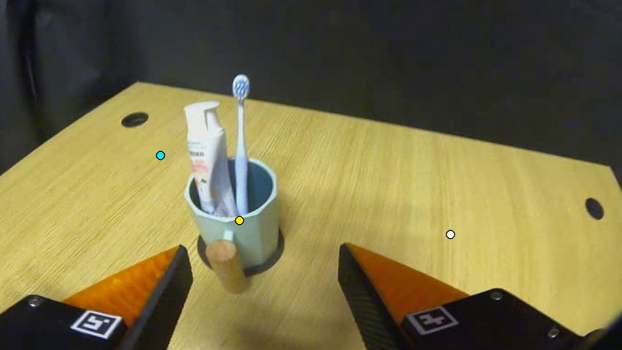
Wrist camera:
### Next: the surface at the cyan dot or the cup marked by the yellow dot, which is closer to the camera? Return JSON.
{"answer": "cup marked by the yellow dot"}

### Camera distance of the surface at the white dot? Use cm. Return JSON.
{"answer_cm": 32.2}

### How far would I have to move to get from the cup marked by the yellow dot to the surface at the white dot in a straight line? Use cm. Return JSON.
{"answer_cm": 25.3}

